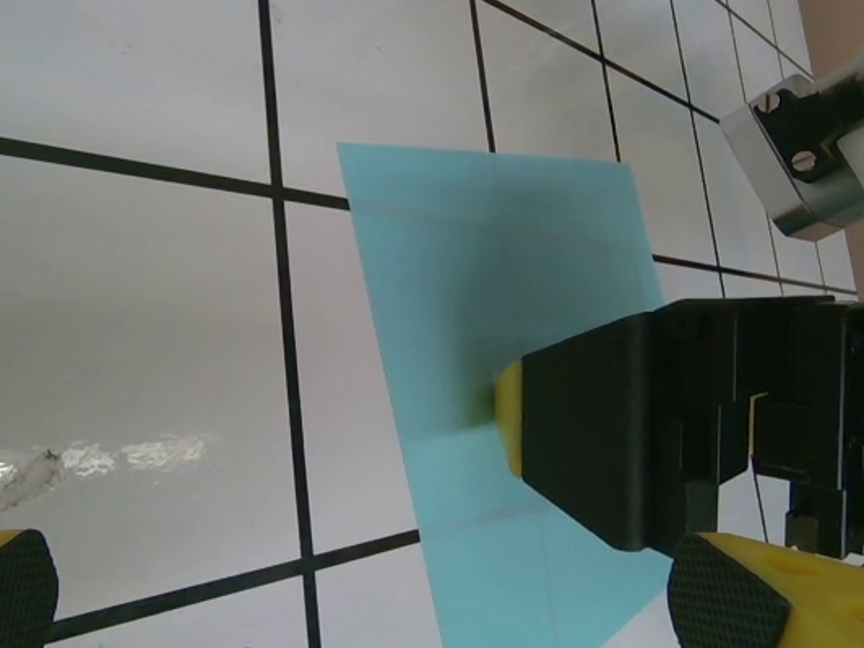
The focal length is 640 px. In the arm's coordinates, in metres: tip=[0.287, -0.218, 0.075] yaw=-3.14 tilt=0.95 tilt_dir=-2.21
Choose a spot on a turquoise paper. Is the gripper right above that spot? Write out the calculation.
Turquoise paper: pixel (497, 255)
Where the gripper would land: (167, 537)
Error right in the image ≈ 0.118 m
Error up in the image ≈ 0.095 m
Image right, in the arm's axes = (cos(yaw), sin(yaw)) = (cos(-3.14), sin(-3.14)) = (-1.000, -0.002)
Image up, in the arm's axes = (-sin(yaw), cos(yaw)) = (0.002, -1.000)
Move = error right · image right + error up · image up = 0.118 · (-1.000, -0.002) + 0.095 · (0.002, -1.000) = (-0.118, -0.095) m
Goal = tip + move = (0.287, -0.218) + (-0.118, -0.095) = (0.169, -0.313) m
Length of the move = √((-0.118)² + (-0.095)²) = 0.151 m
Lined up (within 0.02 m)? 0.151 ≥ 0.02, so no
